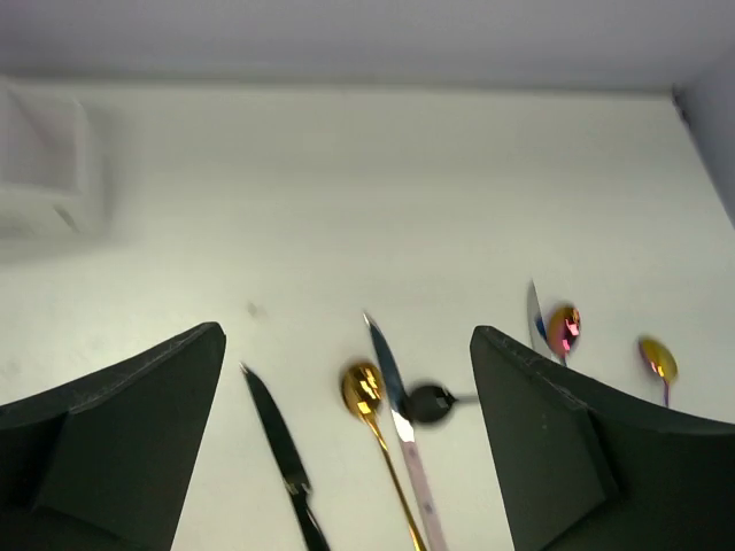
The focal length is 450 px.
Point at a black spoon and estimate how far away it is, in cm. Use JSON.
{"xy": [430, 402], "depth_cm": 39.4}
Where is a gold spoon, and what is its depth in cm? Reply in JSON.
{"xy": [363, 387], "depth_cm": 38.1}
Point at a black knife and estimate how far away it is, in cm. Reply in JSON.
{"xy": [296, 482], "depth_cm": 36.3}
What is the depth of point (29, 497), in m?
0.065
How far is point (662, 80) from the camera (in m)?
0.652
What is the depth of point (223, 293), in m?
0.407
